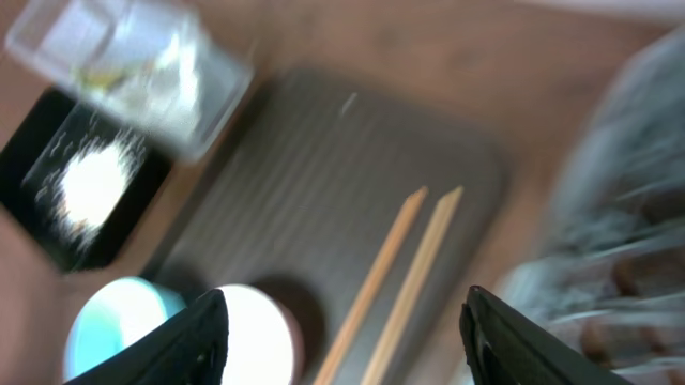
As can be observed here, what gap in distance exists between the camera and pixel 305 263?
1.131ft

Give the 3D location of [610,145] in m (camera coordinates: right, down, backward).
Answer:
(0.223, -0.037, -0.282)

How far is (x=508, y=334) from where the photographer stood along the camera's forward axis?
0.070m

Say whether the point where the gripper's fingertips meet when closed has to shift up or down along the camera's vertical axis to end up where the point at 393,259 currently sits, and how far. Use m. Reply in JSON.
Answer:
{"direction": "down", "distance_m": 0.028}

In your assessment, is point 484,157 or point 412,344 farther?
point 484,157

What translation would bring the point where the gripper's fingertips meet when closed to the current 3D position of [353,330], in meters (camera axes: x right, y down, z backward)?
(0.013, 0.091, -0.216)

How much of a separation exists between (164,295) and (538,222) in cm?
37.2

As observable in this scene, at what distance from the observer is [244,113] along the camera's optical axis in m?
0.423

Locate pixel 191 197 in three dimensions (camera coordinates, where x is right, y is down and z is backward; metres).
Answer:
(-0.177, 0.008, -0.413)

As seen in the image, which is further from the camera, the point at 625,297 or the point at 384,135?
the point at 384,135

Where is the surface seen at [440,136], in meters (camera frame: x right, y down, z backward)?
(0.098, -0.053, -0.337)

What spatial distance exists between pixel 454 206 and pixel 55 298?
49.8 centimetres

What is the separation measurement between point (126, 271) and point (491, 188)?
0.416 meters

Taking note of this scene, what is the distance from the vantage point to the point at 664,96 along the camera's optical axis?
25.0 centimetres

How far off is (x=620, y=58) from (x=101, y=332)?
0.578 metres

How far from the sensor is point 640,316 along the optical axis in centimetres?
24.6

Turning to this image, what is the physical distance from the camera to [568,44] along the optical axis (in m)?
0.324

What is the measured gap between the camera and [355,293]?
12.59 inches

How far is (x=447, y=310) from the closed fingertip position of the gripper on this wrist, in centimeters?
22.6

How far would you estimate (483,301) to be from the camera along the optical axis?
0.273ft

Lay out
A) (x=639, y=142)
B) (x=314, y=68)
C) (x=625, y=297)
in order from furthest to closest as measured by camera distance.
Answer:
(x=314, y=68)
(x=639, y=142)
(x=625, y=297)

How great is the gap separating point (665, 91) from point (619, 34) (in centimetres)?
9.8

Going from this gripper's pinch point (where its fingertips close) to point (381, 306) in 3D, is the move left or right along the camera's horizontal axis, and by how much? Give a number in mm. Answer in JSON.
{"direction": "right", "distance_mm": 38}

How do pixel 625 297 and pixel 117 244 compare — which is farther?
pixel 117 244

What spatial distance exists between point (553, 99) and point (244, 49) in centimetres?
36.5

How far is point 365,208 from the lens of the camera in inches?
13.44

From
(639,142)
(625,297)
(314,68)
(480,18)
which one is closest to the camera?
(625,297)
